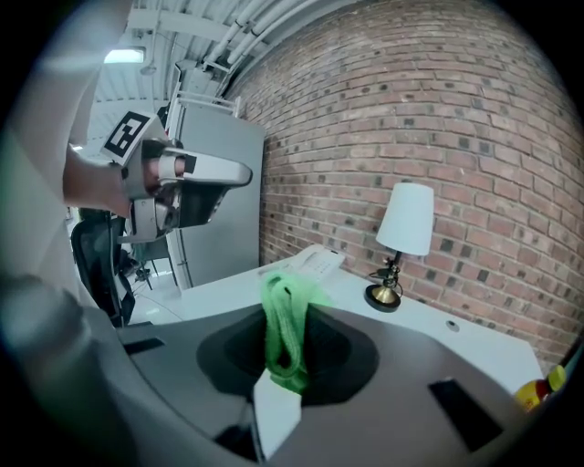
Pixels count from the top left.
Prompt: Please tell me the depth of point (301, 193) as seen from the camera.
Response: About 73.6 centimeters

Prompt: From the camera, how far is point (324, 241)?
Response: About 67.9 centimeters

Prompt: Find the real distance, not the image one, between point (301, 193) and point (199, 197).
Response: About 62.5 centimeters

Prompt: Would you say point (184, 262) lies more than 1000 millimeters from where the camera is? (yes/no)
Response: No

